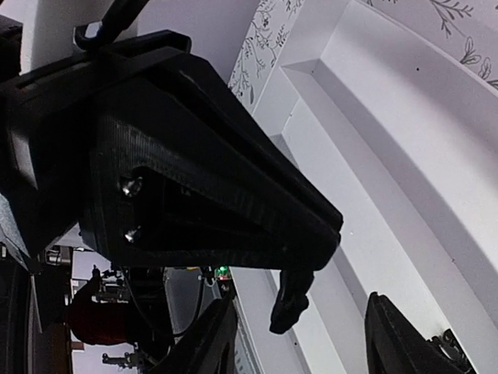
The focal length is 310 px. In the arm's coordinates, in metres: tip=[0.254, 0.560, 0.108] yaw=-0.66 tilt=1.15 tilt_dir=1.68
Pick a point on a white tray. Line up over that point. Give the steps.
White tray: at (459, 199)
Going straight down, the gripper lands at: (298, 312)
Gap right in the picture ~ 0.011 m
Gap up in the picture ~ 0.039 m
Picture right, in the arm's axes = (cos(yaw), sin(yaw)) = (cos(-0.66), sin(-0.66)) = (0.790, -0.613)
Picture up, in the arm's axes = (-sin(yaw), cos(yaw)) = (0.613, 0.790)
Move = gap right * picture right + gap up * picture up = 0.011 * (0.790, -0.613) + 0.039 * (0.613, 0.790) = (0.033, 0.024) m
Goal = tip + move = (0.254, 0.560) + (0.033, 0.024) = (0.287, 0.584) m
Distance to move = sqrt(0.033**2 + 0.024**2) = 0.041 m
Lined up before moving (within 0.02 m)? 0.041 >= 0.02, so no
